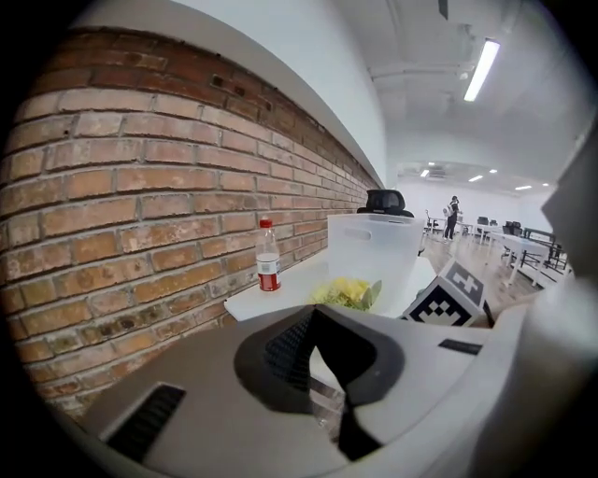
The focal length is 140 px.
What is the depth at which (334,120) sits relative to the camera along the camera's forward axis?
0.539 meters

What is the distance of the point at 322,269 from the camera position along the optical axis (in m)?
0.584

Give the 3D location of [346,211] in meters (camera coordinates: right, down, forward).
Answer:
(0.300, -0.186, 1.098)

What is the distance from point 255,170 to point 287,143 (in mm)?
195

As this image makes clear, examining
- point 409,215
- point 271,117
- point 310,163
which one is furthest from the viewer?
point 409,215

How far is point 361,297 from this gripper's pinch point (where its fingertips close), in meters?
0.186

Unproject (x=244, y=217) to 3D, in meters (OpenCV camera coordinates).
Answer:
(-0.190, -0.049, 0.392)

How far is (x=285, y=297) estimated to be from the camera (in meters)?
0.392

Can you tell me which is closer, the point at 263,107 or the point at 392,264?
the point at 392,264

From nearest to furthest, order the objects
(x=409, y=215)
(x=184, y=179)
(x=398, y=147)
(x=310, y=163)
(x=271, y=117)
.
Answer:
(x=184, y=179)
(x=271, y=117)
(x=310, y=163)
(x=409, y=215)
(x=398, y=147)

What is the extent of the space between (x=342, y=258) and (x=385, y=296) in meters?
0.155

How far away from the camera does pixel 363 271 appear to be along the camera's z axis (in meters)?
0.349

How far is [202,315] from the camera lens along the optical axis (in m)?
0.298

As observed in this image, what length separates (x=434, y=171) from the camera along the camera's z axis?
132.96 inches

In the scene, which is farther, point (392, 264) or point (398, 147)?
point (398, 147)

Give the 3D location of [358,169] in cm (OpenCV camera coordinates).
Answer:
(47.6, -63.0, 124.4)

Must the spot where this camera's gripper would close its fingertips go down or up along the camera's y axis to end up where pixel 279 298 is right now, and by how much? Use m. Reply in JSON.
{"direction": "down", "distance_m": 0.134}

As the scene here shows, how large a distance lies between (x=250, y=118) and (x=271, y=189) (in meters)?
0.241

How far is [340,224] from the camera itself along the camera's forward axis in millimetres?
376

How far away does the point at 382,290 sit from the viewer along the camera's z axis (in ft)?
1.054

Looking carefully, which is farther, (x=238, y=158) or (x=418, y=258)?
(x=418, y=258)

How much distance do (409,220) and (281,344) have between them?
646 mm

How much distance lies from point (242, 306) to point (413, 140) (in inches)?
141.10

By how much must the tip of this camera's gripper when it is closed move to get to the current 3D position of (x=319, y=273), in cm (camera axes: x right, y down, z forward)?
(3.3, 10.1, 43.9)

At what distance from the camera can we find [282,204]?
51.8cm

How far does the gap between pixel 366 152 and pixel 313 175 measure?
2.085ft

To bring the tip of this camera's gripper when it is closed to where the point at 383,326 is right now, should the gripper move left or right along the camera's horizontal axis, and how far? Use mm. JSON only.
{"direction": "right", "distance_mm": 34}
